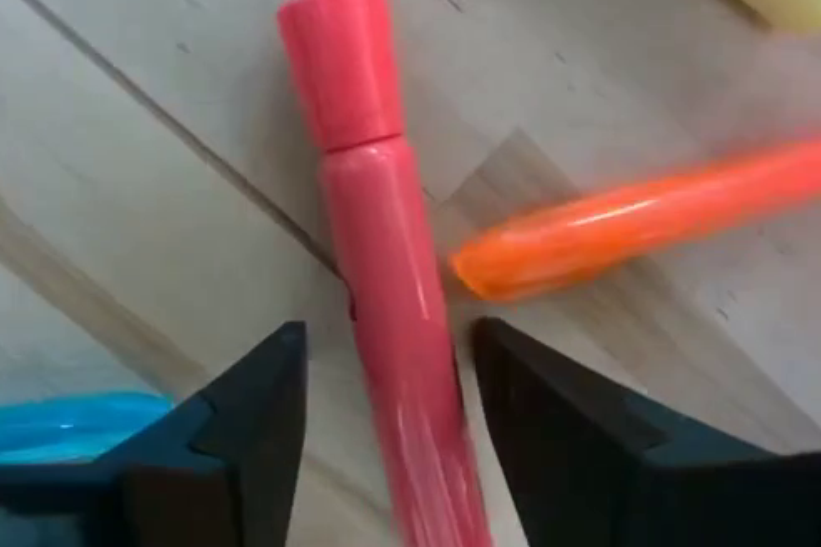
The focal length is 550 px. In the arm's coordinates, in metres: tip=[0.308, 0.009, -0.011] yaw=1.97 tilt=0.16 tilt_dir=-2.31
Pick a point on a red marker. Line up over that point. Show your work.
Red marker: pixel (377, 279)
Spot straight below the gripper: (403, 347)
Offset right in the image ≈ -0.005 m
Offset up in the image ≈ 0.017 m
Image right, in the arm's axes = (cos(yaw), sin(yaw)) = (cos(1.97), sin(1.97)) = (-0.389, 0.921)
Image up, in the arm's axes = (-sin(yaw), cos(yaw)) = (-0.921, -0.389)
Move = offset right × image right + offset up × image up = -0.005 × (-0.389, 0.921) + 0.017 × (-0.921, -0.389) = (-0.014, -0.011) m
Goal = tip + move = (0.308, 0.009) + (-0.014, -0.011) = (0.294, -0.002) m
Length of the move = √((-0.014)² + (-0.011)²) = 0.018 m
Lined up before moving (within 0.02 m)? 0.018 < 0.02, so yes
